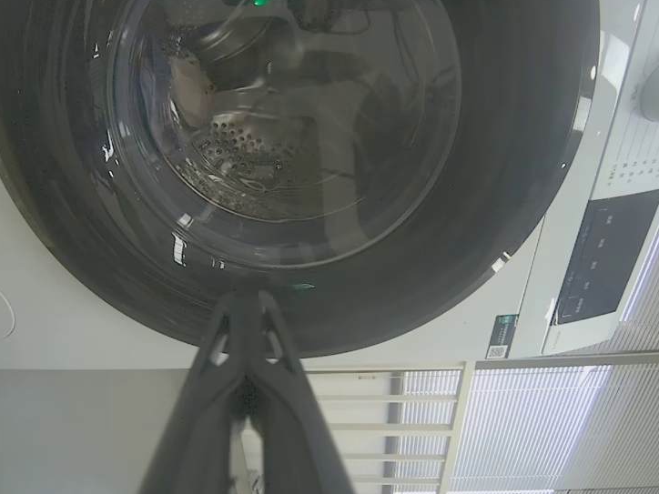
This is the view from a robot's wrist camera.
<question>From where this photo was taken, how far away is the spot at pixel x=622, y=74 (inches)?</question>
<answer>~14.7 in</answer>
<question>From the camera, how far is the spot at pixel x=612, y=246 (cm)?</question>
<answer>~46.2 cm</answer>
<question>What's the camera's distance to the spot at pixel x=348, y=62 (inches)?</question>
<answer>~14.6 in</answer>
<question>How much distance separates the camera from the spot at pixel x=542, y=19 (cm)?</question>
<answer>~31.5 cm</answer>
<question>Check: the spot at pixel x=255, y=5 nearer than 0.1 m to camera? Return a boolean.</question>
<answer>false</answer>
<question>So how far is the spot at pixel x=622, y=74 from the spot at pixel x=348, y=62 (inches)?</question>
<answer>~8.4 in</answer>
